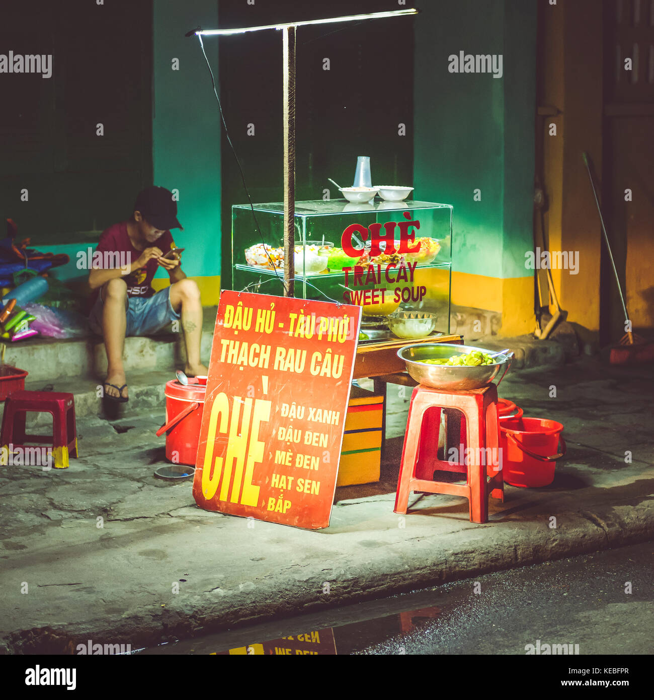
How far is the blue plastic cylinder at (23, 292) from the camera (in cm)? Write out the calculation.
Endpoints: (3, 304), (46, 280)
Real span ≈ 39.3 cm
Span in the image = √((46 - 3)² + (304 - 280)²) = 49 px
Focal length ≈ 1010 px
Depth = focal length × real span / span in the image = 1010 × 39.3 / 49 = 810.1 cm
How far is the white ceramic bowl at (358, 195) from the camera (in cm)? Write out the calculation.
Endpoints: (338, 190), (377, 190)
Real span ≈ 25.3 cm
Span in the image = 377 - 338 = 39 px
Depth = focal length × real span / span in the image = 1010 × 25.3 / 39 = 655.2 cm
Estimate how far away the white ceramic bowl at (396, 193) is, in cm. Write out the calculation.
Endpoints: (374, 187), (413, 188)
Real span ≈ 26.0 cm
Span in the image = √((413 - 374)² + (188 - 187)²) = 39 px
Depth = focal length × real span / span in the image = 1010 × 26.0 / 39 = 673.3 cm
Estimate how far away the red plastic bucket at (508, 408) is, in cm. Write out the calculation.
Endpoints: (497, 409), (522, 409)
Real span ≈ 16.4 cm
Span in the image = 522 - 497 = 25 px
Depth = focal length × real span / span in the image = 1010 × 16.4 / 25 = 662.6 cm
